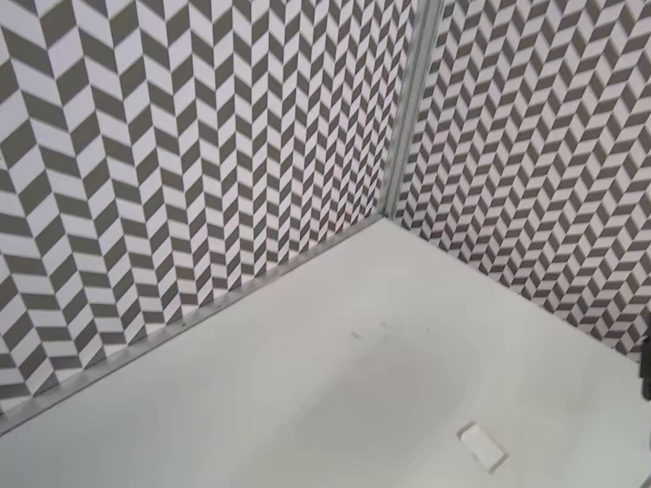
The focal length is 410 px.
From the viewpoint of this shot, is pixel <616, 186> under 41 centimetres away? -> no
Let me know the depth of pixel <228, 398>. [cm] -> 47.3
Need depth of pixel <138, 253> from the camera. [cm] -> 50.5
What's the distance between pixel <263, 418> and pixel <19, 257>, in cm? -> 26.7
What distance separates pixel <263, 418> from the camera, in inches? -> 17.9
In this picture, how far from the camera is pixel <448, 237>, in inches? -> 32.9
